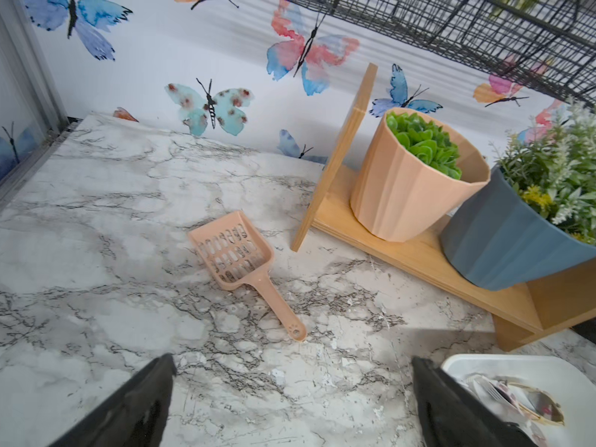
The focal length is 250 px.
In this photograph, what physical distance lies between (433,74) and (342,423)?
0.527 m

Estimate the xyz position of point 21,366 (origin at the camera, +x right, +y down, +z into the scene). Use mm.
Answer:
(-260, 125, 224)

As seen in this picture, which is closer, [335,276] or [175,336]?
[175,336]

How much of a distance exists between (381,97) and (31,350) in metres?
0.592

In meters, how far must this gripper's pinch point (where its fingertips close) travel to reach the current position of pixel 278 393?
0.218

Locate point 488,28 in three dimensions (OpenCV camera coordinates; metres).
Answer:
(0.293, -0.282, 0.401)

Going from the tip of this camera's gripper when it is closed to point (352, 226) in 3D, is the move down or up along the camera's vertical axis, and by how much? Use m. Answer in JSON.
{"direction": "up", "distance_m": 0.047}

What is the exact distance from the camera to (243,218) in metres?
0.379

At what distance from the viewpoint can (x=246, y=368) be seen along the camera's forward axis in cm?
27.8

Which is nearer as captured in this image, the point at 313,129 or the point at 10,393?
the point at 10,393

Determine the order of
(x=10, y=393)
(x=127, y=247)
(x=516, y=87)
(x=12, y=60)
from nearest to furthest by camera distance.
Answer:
(x=10, y=393)
(x=127, y=247)
(x=12, y=60)
(x=516, y=87)

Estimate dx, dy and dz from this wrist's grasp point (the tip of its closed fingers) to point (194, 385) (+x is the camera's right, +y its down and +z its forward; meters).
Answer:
(-0.105, 0.106, 0.160)

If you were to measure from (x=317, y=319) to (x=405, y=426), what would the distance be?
0.147 metres

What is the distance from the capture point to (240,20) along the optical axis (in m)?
0.381

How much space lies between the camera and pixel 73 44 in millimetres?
377

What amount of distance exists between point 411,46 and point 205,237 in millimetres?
437

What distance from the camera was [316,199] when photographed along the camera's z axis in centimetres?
31.5

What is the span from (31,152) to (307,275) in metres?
0.493

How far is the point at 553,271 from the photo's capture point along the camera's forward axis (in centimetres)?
29.0

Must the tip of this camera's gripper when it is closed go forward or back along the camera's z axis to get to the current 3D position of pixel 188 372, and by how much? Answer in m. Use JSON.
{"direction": "forward", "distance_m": 0.165}

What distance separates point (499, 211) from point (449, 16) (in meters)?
0.292

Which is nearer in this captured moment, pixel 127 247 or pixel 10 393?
pixel 10 393

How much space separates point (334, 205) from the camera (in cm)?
36.5

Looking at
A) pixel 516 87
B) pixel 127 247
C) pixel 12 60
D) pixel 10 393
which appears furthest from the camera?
pixel 516 87

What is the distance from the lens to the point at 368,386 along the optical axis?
0.305 meters

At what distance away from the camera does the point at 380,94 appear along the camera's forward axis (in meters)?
0.481

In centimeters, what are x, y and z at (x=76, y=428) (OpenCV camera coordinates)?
(-5.6, 4.9, 6.1)
